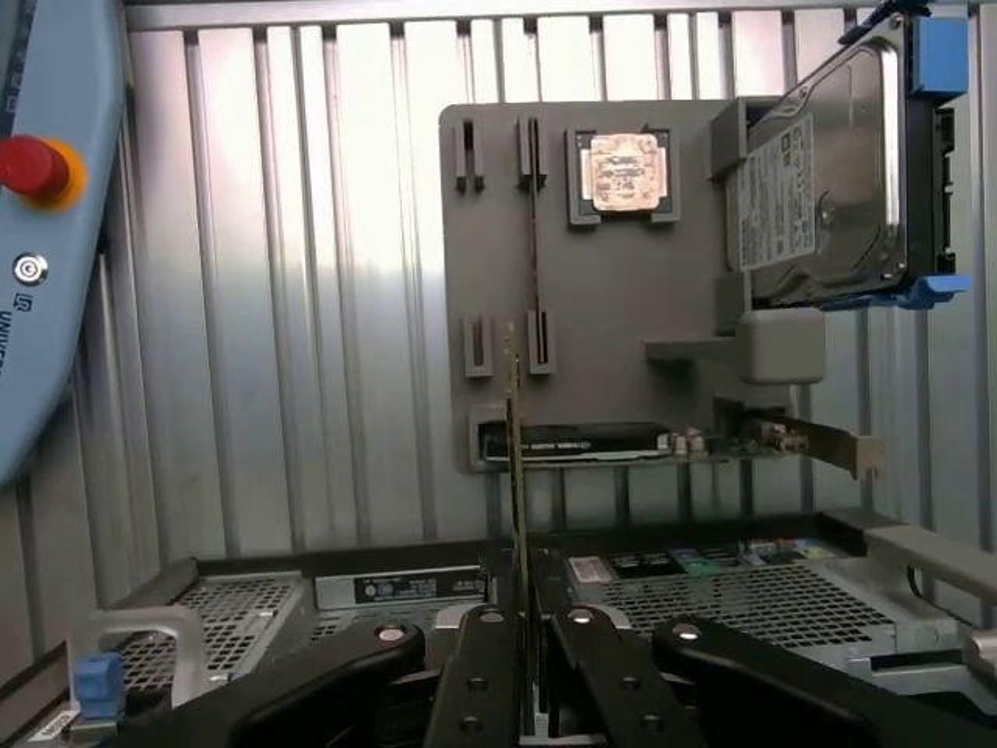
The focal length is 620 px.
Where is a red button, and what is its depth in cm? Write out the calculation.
Location: (33, 167)
Edge pixels: (35, 137), (35, 198)
Apparent size = 198 - 137 = 61 px
Physical size ~ 2.9 cm
Distance = focal length * physical size / apparent size = 620 * 2.9 / 61 = 29.5 cm
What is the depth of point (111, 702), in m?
0.207
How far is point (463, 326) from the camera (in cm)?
35.3
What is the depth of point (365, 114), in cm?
36.2
